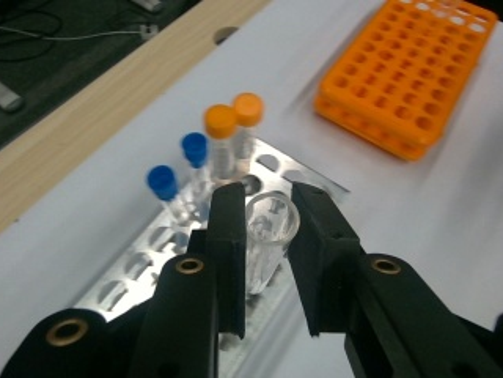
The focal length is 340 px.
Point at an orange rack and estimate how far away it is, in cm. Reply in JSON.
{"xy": [392, 85], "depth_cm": 34.5}
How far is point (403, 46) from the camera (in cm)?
37.3
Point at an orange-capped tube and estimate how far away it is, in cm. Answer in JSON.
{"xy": [220, 123], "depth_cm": 21.0}
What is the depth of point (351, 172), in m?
0.349
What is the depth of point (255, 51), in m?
0.432
